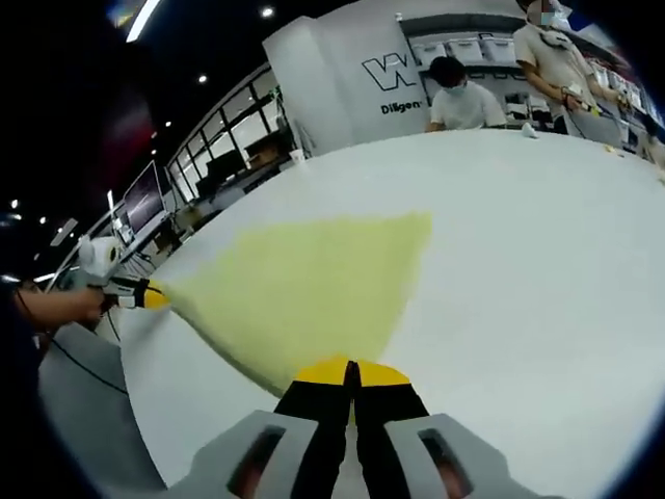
Operator: Is distance camera to the spot at pixel (x=354, y=338) smaller than 30 cm? Return a boolean.
Robot: true
Operator: how much behind the spot at pixel (x=442, y=360) is the yellow garment at (x=307, y=291)
Robot: Depth difference is 9.5 cm.
Operator: Of the spot at pixel (x=421, y=186) and the spot at pixel (x=524, y=209), which has the smaller depth?
Robot: Should be the spot at pixel (x=524, y=209).
